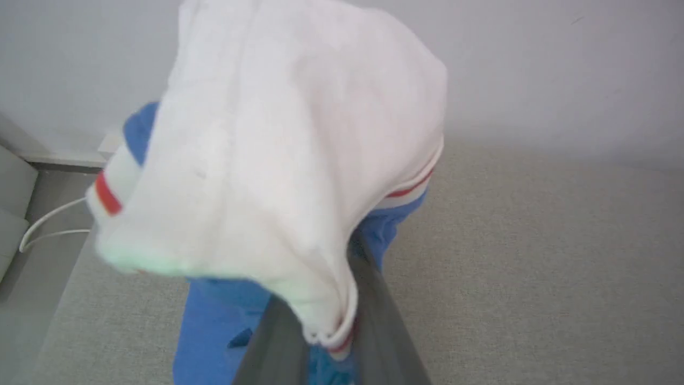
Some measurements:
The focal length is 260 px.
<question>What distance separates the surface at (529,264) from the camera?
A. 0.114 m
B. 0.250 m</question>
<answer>B</answer>
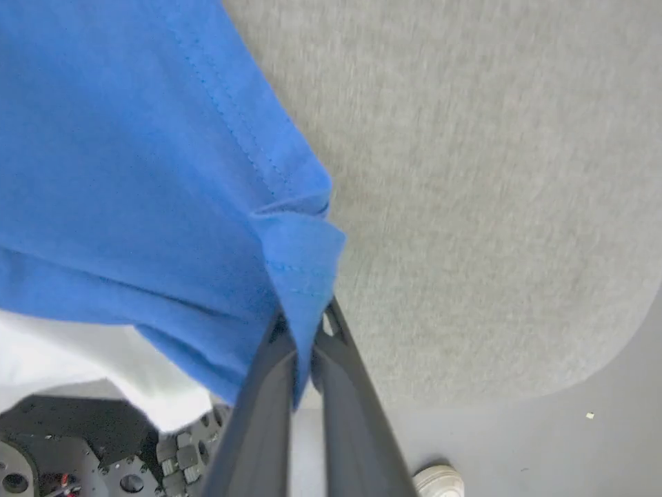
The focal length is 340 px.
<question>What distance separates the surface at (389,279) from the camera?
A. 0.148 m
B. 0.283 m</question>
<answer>A</answer>
